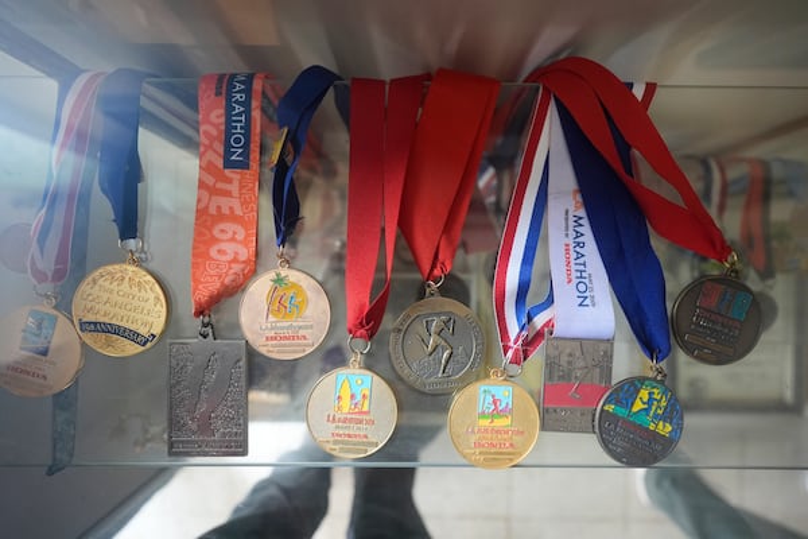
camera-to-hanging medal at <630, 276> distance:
19.7in
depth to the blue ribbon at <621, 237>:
19.8in
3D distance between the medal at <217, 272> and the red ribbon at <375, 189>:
5.1in
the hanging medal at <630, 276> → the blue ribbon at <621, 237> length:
1.1in
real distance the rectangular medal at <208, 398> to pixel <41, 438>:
5.8in
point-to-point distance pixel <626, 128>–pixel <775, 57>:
5.3in
